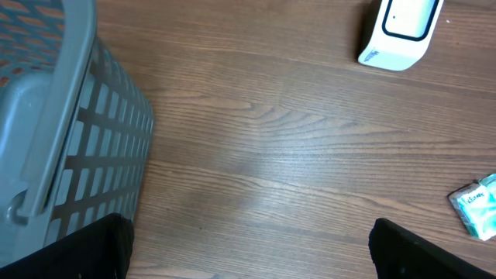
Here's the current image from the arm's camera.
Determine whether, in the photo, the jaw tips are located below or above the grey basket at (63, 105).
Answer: Below
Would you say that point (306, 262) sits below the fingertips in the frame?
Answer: Yes
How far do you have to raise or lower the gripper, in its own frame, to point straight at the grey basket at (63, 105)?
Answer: Up by 2.9 cm
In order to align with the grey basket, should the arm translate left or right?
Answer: Left
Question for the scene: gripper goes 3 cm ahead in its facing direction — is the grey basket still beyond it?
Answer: Yes
